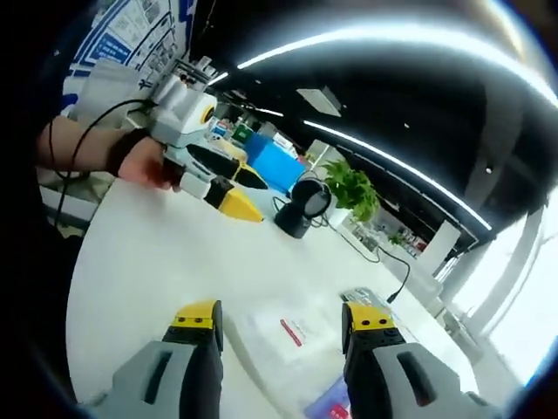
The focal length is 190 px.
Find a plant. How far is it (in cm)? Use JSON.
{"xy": [353, 189], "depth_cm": 81.0}
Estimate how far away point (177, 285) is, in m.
0.126
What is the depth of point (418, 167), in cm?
319.5
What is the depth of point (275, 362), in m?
0.116
